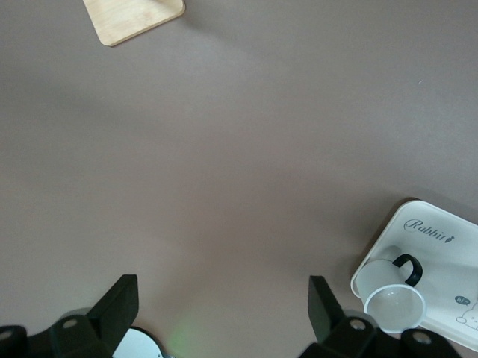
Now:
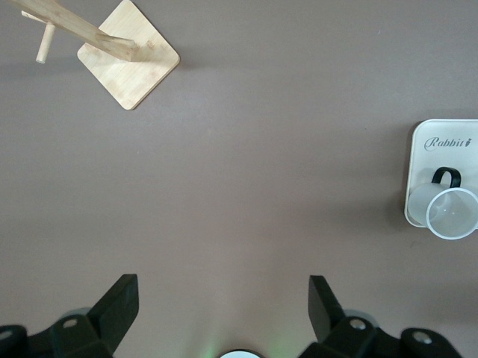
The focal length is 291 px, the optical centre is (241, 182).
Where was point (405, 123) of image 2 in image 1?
[397, 193]
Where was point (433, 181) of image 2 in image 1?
[394, 263]
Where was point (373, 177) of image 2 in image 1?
[337, 231]
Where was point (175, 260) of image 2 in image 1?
[105, 225]
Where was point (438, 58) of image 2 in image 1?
[466, 140]
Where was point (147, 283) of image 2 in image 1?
[70, 234]
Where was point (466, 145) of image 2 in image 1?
[446, 241]
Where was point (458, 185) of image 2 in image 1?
[416, 282]
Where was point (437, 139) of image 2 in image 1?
[420, 222]
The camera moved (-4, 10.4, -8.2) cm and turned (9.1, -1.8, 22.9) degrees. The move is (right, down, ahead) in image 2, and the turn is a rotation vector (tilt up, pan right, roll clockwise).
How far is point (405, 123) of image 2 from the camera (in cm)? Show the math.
In image 1: (397, 193)
Lens distortion: small
Without the rotation = (397, 193) rotated by (-9.1, 1.8, -22.9) degrees = (410, 174)
Disparity in y = 174 − 123 = 51 px
Pixels from centre = 174 − 182 = -8 px
Depth = (focal length × move down − pixels from centre × move ahead) ÷ disparity = (291 × 10.4 − (-8) × (-8.2)) ÷ 51 = (3026.4 − 65.6) ÷ 51 = 2960.8 ÷ 51 = 58.1 cm
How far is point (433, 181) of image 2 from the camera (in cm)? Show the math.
In image 1: (394, 263)
Lens distortion: small
Without the rotation = (394, 263) rotated by (-9.1, 1.8, -22.9) degrees = (443, 242)
Disparity in y = 242 − 181 = 61 px
Pixels from centre = 242 − 182 = 60 px
Depth = (focal length × move down − pixels from centre × move ahead) ÷ disparity = (291 × 10.4 − 60 × (-8.2)) ÷ 61 = (3026.4 − (-492)) ÷ 61 = 3518.4 ÷ 61 = 57.7 cm
